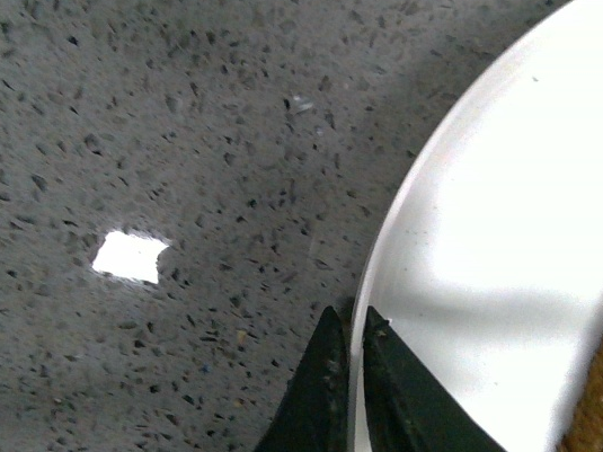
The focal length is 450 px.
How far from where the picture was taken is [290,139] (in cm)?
9.7

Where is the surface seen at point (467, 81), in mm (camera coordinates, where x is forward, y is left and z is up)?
(101, -37, 32)

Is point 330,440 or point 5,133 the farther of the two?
point 5,133

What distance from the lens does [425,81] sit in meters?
0.10

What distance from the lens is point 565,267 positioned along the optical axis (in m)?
0.11

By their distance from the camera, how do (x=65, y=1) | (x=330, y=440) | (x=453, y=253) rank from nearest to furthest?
1. (x=330, y=440)
2. (x=65, y=1)
3. (x=453, y=253)

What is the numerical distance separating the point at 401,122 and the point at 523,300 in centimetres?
5.5

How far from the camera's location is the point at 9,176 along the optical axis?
8.8 centimetres

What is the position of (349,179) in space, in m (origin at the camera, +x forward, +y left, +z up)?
(0.100, -0.011, 0.010)

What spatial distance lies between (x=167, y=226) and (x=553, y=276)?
0.10m

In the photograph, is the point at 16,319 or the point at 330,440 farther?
the point at 16,319

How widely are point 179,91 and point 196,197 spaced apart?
2.2 cm

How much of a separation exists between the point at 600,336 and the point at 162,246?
115 millimetres

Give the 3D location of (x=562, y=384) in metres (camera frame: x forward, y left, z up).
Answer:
(0.118, -0.070, -0.043)

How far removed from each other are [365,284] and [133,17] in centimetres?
7.2

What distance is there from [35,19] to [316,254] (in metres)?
0.07

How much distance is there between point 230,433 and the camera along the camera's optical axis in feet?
0.34

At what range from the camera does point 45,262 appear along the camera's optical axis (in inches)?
3.58

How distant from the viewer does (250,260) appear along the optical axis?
3.88 inches

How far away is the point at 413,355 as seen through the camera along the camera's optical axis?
8.1 cm

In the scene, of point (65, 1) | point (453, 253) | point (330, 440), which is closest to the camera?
point (330, 440)

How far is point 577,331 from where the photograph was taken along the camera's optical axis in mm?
117
